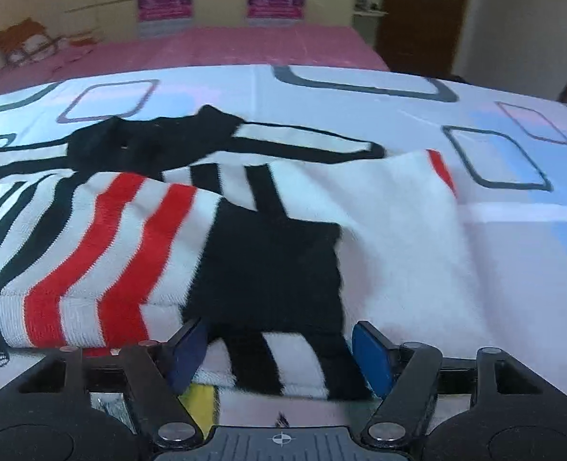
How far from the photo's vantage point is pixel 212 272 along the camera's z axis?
0.173 m

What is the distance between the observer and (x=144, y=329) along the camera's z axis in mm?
146

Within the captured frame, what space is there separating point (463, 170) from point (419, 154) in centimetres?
6.2

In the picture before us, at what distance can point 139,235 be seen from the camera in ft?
0.595

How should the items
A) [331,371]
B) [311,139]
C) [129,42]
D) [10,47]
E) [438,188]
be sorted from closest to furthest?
[331,371] → [438,188] → [311,139] → [10,47] → [129,42]

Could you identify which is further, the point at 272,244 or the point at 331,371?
the point at 272,244

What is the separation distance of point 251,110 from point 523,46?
2742 millimetres

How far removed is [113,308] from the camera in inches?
5.76

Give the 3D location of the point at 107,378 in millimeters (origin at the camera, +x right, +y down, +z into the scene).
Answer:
(-44, 37, 76)

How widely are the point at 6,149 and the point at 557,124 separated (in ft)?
2.365

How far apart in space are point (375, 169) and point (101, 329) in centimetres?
20.7

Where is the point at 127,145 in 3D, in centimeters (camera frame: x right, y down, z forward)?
(-12.9, -7.1, 27.0)

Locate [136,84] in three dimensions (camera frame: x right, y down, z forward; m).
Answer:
(-0.182, -0.183, 0.393)

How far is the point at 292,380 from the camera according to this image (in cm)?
14.0

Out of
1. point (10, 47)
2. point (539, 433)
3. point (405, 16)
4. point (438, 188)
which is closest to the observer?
point (539, 433)

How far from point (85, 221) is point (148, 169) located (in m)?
0.076

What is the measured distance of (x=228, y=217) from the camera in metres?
0.200

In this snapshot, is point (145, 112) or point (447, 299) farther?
point (145, 112)

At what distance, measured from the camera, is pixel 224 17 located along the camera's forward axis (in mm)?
2057

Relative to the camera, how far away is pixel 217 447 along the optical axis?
5.2 cm

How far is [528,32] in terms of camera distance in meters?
1.860

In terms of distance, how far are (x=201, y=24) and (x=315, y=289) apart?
7.965 ft

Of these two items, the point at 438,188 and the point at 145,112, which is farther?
the point at 145,112
